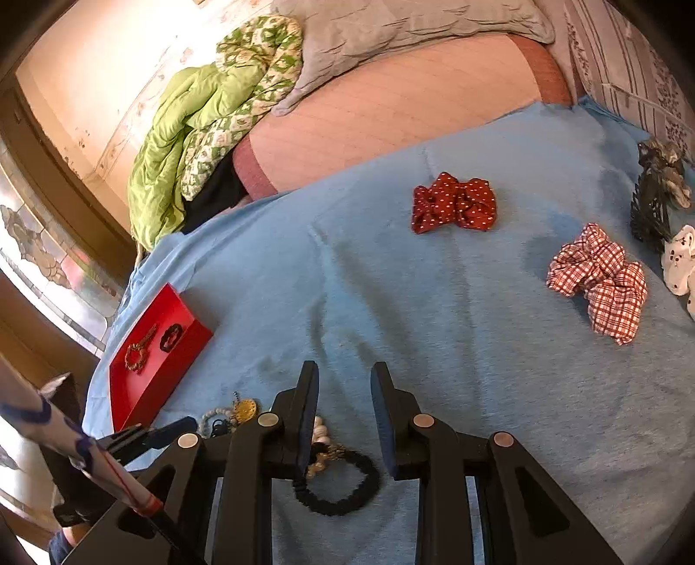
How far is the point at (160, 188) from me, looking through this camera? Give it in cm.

I'd say 58.1 cm.

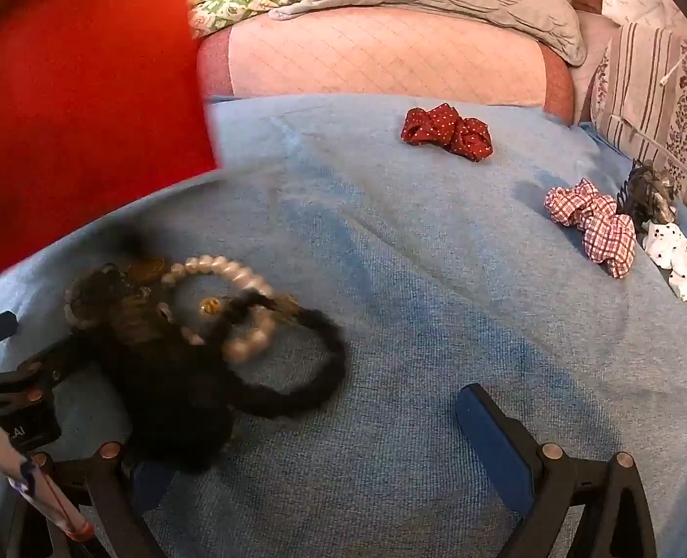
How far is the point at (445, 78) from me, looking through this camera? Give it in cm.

I'd say 45.2 cm.

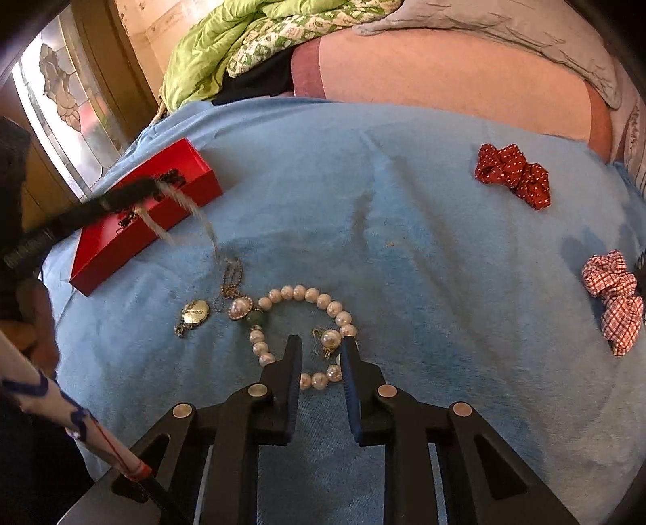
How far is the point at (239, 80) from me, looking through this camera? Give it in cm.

I'd say 49.6 cm.

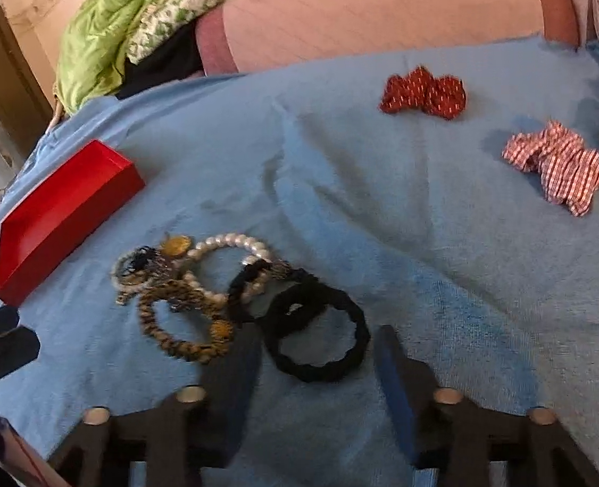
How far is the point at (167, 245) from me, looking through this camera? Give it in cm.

I'd say 27.1 cm.

